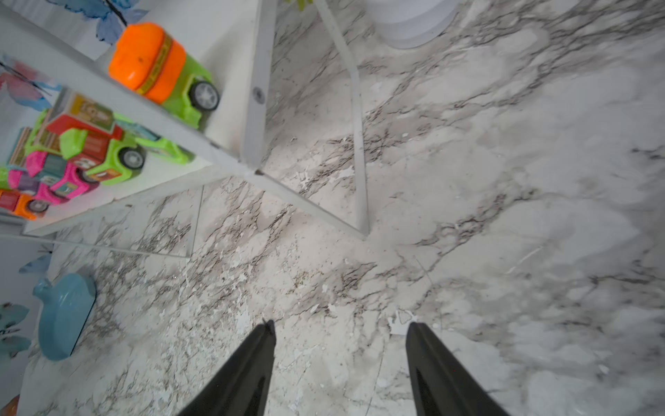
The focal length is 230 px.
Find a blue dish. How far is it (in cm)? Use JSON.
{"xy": [68, 299], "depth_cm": 47.2}
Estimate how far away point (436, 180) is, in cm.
22.3
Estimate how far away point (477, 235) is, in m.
0.197
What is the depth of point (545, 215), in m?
0.180
